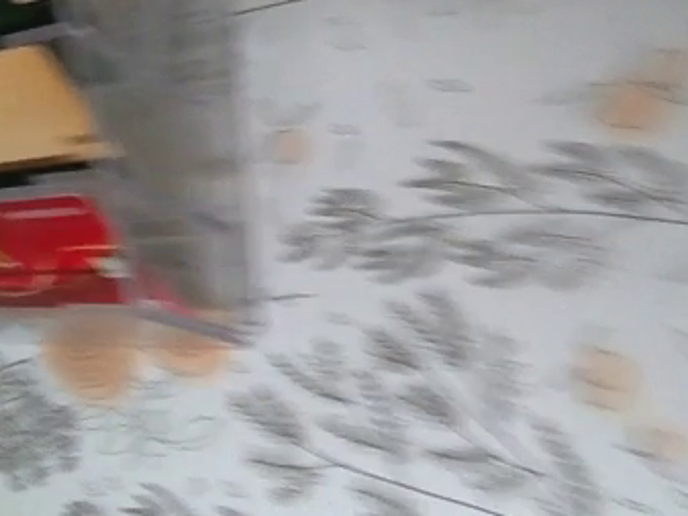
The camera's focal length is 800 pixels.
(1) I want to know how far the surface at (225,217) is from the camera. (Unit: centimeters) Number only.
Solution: 22.6
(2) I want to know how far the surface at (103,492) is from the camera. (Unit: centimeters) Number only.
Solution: 26.4
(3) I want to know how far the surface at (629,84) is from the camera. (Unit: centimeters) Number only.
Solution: 17.3
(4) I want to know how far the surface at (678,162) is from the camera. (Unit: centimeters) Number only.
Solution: 17.0
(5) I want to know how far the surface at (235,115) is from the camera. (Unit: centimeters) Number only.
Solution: 22.2
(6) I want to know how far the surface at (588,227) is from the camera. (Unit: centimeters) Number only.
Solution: 18.1
